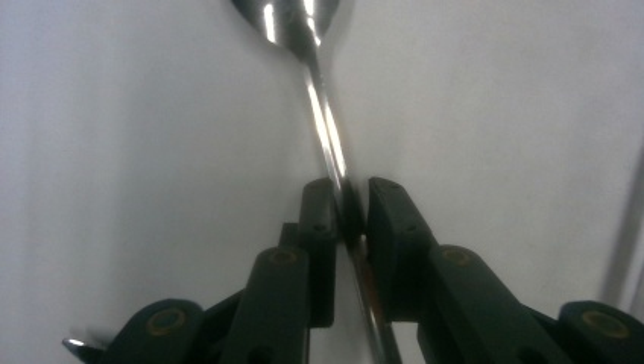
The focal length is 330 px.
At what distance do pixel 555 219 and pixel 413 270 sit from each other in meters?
0.07

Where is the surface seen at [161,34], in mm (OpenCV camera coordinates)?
(-50, -46, 102)

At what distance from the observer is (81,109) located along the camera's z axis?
10.5 centimetres

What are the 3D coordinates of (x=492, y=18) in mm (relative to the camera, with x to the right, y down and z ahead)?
(54, -52, 104)

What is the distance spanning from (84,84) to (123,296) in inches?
2.81

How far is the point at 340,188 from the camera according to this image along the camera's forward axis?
96mm

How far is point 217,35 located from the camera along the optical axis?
10.3 cm

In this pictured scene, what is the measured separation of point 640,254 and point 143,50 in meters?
0.18

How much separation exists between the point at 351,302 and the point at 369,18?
0.09 metres

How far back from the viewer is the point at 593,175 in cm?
11.0

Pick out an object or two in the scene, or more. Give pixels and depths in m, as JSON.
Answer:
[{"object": "spoon", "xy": [322, 114], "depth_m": 0.106}]

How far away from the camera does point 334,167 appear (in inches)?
4.24

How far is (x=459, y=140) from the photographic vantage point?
108 millimetres

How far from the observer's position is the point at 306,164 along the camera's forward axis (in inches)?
4.26

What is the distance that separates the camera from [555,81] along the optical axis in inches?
4.19
